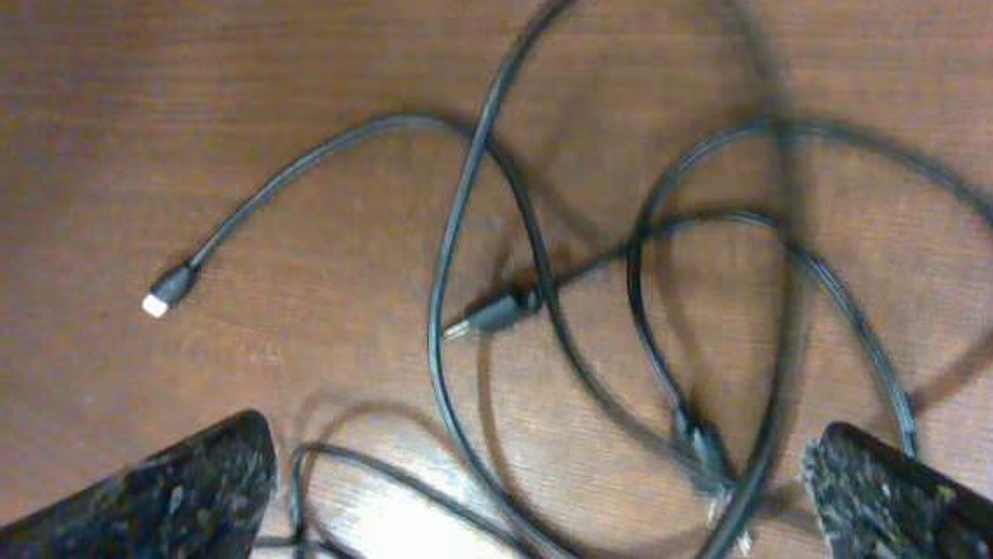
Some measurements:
Is the small silver-tipped plug located at (165, 301) less than 90 millimeters away from the gripper tips or not?
Answer:
No
